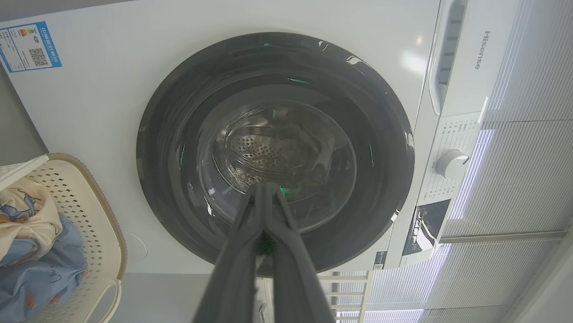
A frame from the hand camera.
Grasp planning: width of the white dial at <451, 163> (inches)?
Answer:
Roughly 1.9 inches.
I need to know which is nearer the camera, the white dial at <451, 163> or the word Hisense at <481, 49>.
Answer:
The word Hisense.
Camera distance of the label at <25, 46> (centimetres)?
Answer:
Estimated at 37.8 centimetres.
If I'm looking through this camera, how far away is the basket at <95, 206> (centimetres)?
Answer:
Estimated at 46.0 centimetres.
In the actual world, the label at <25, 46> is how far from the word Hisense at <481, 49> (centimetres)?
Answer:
Somewhere around 68.0 centimetres.
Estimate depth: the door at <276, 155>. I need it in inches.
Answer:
It's roughly 19.3 inches from the lens.
